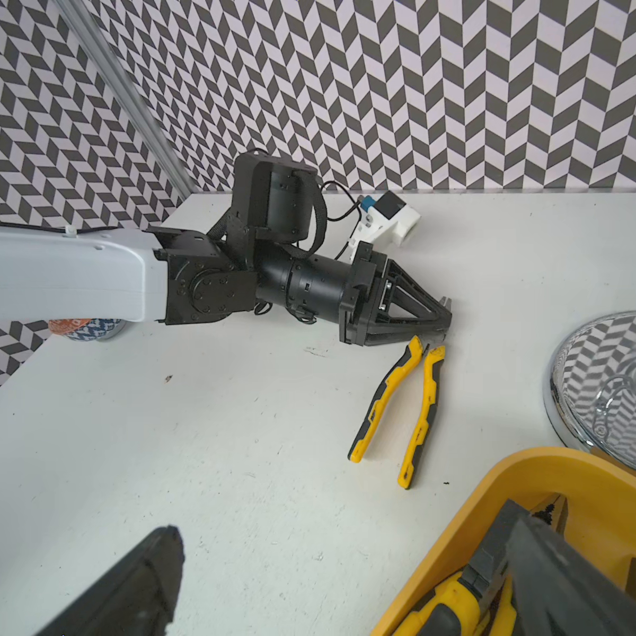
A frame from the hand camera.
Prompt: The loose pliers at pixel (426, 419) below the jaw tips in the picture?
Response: no

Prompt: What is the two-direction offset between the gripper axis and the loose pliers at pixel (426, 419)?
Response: right 85mm / down 106mm

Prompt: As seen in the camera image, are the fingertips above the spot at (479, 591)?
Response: yes

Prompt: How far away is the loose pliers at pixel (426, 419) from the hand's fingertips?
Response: about 220mm

